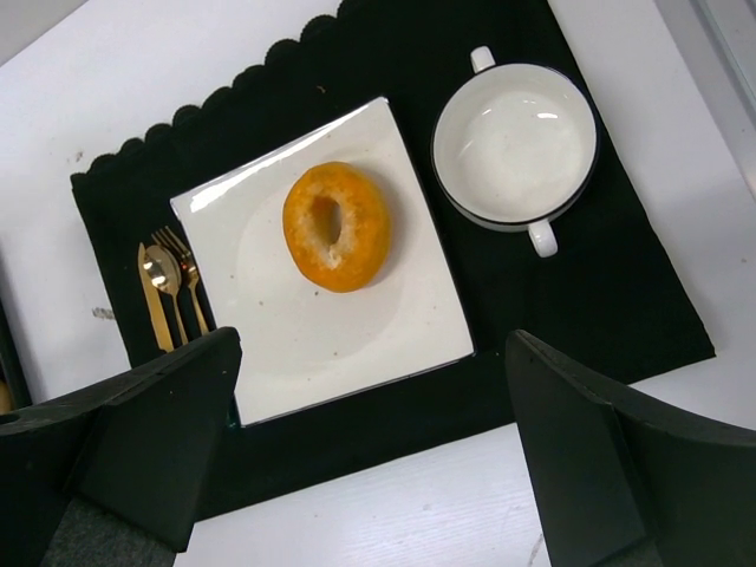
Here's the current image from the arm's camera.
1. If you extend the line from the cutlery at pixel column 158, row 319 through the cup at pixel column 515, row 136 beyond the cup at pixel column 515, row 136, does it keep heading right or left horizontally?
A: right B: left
A
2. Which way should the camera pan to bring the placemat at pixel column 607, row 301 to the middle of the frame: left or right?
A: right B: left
A
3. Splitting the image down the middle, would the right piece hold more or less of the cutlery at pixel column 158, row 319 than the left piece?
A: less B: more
A
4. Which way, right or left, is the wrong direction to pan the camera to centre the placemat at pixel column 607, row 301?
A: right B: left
B
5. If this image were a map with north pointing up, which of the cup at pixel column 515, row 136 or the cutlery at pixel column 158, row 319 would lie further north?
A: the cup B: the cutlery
A
